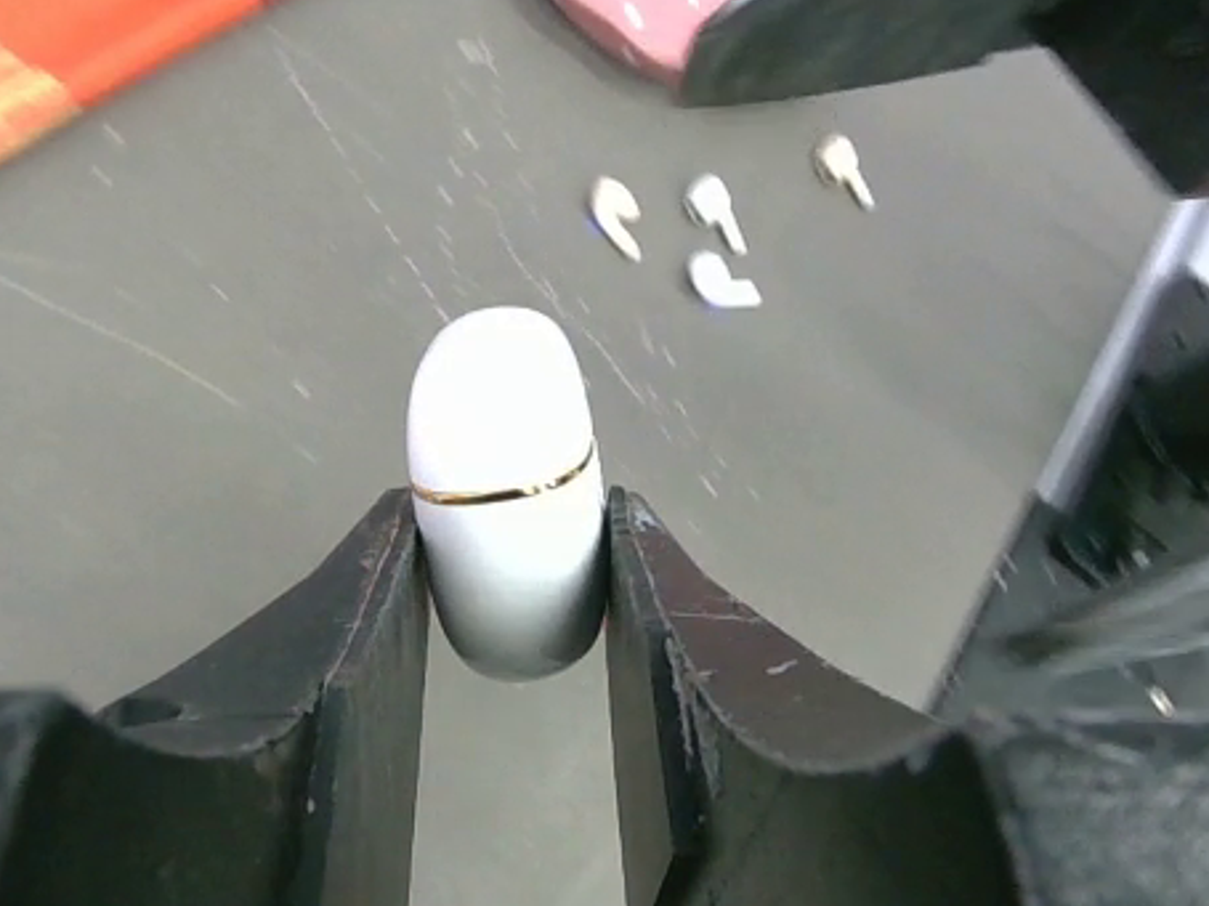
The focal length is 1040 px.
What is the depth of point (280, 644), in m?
0.091
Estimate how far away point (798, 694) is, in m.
0.080
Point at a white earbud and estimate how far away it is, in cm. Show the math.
Position in the image: (506, 474)
Edges: (482, 312), (534, 675)
Apparent span = sqrt((534 - 482)**2 + (675 - 312)**2) = 367 px
True span ~ 4.5 cm
Depth = focal length * true span / apparent span = 1040 * 4.5 / 367 = 12.8 cm
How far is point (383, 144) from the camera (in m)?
0.428
